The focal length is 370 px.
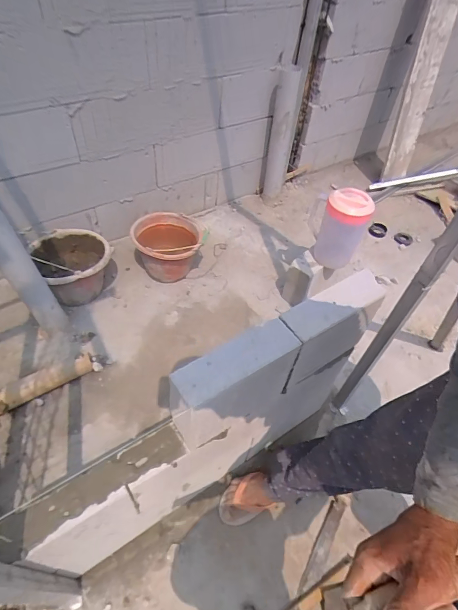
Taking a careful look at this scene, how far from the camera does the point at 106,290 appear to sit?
1566 mm

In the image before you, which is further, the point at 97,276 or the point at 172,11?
the point at 97,276

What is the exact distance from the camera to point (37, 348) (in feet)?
4.488

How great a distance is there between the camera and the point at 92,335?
1.421 metres

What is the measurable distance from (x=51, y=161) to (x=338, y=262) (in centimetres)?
115.0

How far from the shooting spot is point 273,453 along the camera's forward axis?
3.867 feet

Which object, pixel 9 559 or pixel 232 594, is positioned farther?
pixel 232 594

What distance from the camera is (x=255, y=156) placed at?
197.2 centimetres

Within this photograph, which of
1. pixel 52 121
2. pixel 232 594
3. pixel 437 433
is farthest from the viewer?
pixel 52 121

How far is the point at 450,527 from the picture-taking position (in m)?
0.357

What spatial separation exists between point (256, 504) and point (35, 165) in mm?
1345

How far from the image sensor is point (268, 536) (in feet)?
3.357

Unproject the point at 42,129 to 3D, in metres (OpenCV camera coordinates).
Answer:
(-0.620, -0.584, 1.235)

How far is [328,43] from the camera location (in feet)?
5.671

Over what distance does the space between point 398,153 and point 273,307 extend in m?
1.384

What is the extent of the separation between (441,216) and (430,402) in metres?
1.970

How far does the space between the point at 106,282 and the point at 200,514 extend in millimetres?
979

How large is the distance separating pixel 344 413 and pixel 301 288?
49.8cm

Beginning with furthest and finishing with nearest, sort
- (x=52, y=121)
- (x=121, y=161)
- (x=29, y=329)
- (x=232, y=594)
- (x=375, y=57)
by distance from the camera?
(x=375, y=57)
(x=121, y=161)
(x=29, y=329)
(x=52, y=121)
(x=232, y=594)

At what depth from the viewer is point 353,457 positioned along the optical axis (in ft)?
2.426

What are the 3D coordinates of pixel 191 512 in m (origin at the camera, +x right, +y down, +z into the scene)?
(-0.107, 0.585, 1.049)

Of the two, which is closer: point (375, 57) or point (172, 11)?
point (172, 11)

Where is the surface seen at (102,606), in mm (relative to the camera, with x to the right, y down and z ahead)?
(-306, 733, 903)
